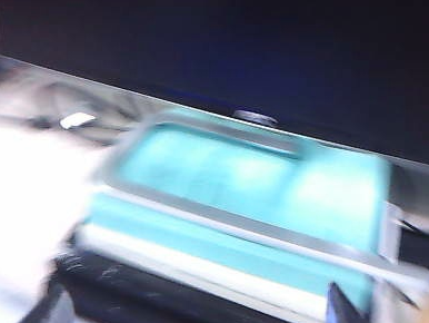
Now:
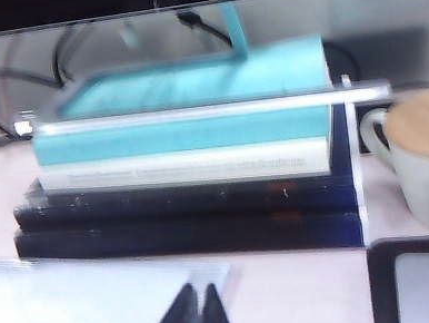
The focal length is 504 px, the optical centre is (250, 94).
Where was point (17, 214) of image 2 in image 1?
[55, 258]
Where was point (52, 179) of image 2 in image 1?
[97, 239]
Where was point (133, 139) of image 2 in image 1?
[180, 236]
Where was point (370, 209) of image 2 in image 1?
out of view
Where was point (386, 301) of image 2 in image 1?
out of view
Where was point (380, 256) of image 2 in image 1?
out of view
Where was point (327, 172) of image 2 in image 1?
out of view
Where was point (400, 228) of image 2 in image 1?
out of view
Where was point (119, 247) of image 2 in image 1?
out of view
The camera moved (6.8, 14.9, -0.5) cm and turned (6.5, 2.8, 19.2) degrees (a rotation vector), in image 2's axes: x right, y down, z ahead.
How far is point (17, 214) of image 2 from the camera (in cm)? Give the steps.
Match in image 1: (55, 258)
Lens distortion: small
Without the rotation = (55, 258) rotated by (-6.5, -2.8, -19.2) degrees = (95, 391)
Shift in y = 391 - 214 = 177 px
Pixels from centre = 391 - 94 = 297 px
Depth = (focal length × move down - pixels from centre × move ahead) / shift = (504 × 14.9 - 297 × (-0.5)) / 177 = (7509.6 - (-148.5)) / 177 = 7658.1 / 177 = 43.3 cm
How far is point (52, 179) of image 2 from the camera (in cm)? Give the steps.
Match in image 1: (97, 239)
Lens distortion: small
Without the rotation = (97, 239) rotated by (-6.5, -2.8, -19.2) degrees = (132, 355)
Shift in y = 355 - 179 = 176 px
Pixels from centre = 355 - 94 = 261 px
Depth = (focal length × move down - pixels from centre × move ahead) / shift = (504 × 14.9 - 261 × (-0.5)) / 176 = (7509.6 - (-130.5)) / 176 = 7640.1 / 176 = 43.4 cm
